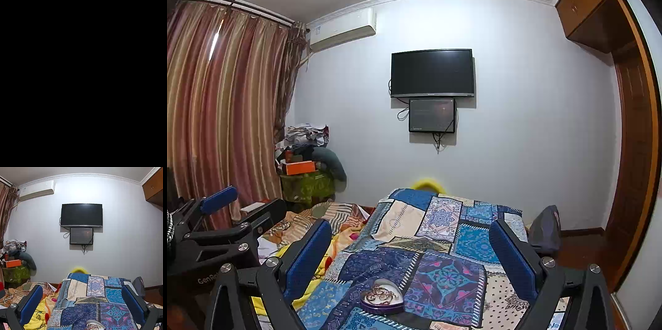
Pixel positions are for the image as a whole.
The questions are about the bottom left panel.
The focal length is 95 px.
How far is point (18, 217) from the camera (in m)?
1.62
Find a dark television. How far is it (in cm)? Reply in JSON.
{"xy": [82, 215], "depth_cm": 152.5}
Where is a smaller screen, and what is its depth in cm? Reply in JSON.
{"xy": [81, 236], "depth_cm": 157.0}
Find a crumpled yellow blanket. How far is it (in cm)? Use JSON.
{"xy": [35, 323], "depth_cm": 41.5}
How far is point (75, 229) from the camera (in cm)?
155.9
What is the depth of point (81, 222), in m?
1.54
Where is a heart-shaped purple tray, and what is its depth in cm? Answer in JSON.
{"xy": [94, 329], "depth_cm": 33.1}
